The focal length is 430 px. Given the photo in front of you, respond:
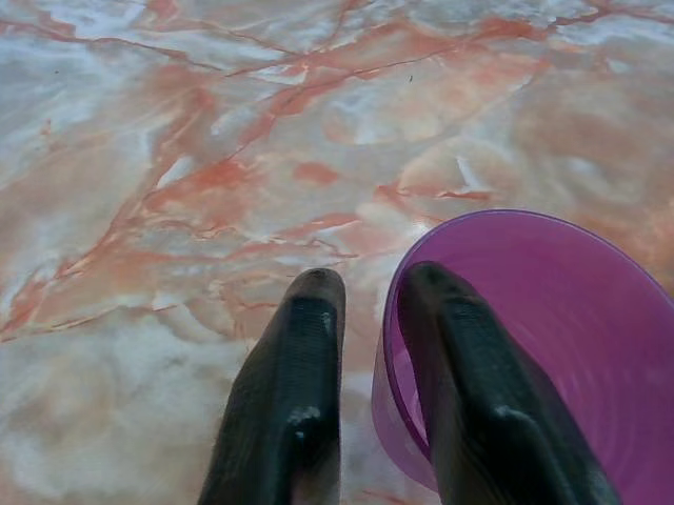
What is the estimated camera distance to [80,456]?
0.153m

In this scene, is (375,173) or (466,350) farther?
(375,173)

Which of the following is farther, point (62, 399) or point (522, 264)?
point (62, 399)

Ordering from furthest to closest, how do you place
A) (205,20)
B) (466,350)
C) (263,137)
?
(205,20) > (263,137) > (466,350)

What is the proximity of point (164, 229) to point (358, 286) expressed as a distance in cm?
10.5

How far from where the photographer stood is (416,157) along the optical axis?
0.260m

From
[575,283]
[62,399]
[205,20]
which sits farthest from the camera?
[205,20]

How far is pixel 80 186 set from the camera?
0.788 ft

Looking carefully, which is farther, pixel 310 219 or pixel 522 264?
pixel 310 219

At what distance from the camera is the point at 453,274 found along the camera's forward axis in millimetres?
93

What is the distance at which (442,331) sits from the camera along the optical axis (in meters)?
0.071

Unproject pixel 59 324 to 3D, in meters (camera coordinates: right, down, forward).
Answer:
(-0.121, 0.032, 0.185)

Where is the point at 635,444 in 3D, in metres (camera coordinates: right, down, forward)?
(0.078, 0.051, 0.111)

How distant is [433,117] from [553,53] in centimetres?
15.1

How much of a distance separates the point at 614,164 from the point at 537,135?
0.049 m

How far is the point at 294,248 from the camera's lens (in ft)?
0.700

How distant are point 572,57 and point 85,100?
1.233 ft

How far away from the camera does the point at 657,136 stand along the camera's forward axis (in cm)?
28.1

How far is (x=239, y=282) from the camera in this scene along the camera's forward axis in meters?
0.200

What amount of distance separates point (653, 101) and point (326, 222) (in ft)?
0.879

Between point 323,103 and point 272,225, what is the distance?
117 mm

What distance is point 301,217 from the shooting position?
22.7 centimetres

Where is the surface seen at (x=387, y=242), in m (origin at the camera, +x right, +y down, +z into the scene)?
(0.025, -0.004, 0.217)
